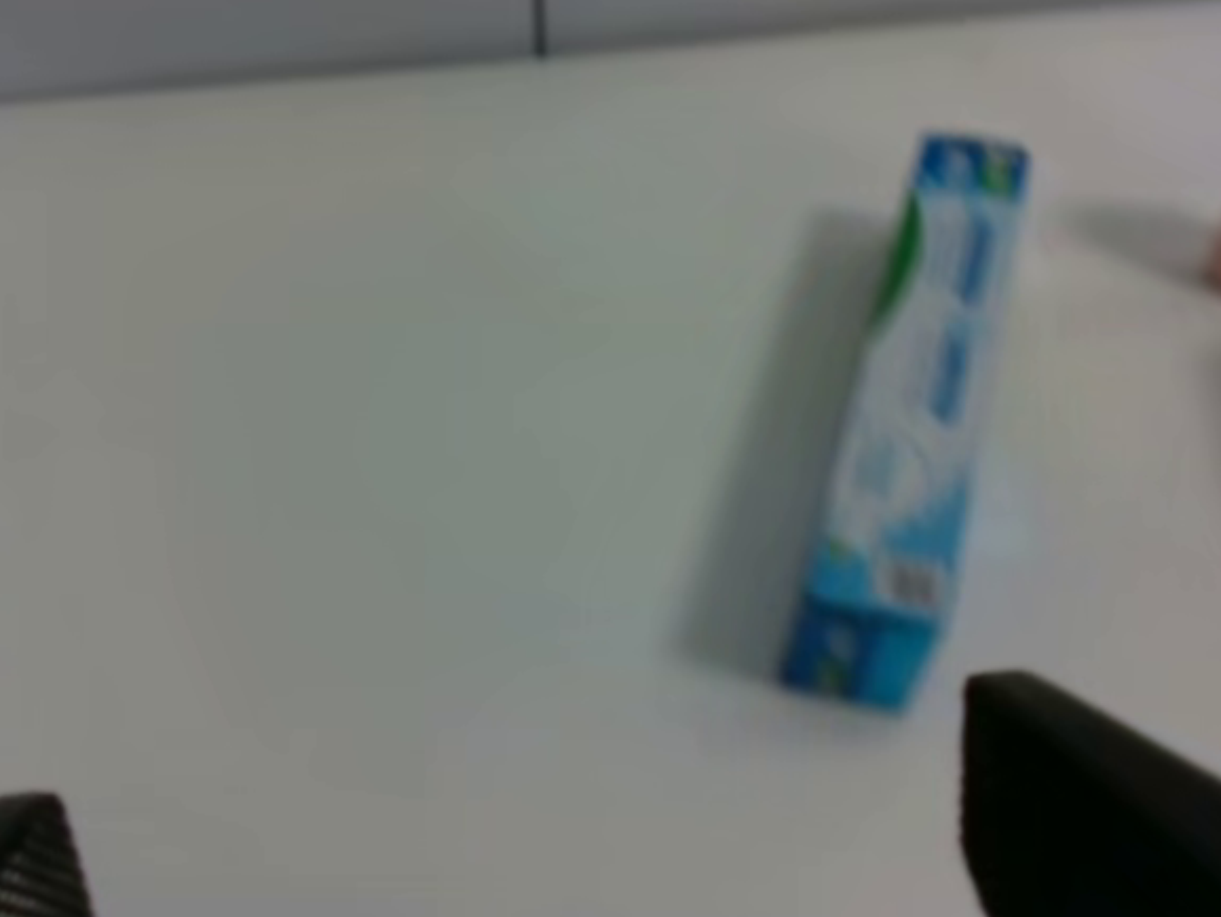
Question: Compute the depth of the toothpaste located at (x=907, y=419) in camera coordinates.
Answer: I'd estimate 40.3 cm.

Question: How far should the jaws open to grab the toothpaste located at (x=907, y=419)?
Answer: About 4.1 cm across.

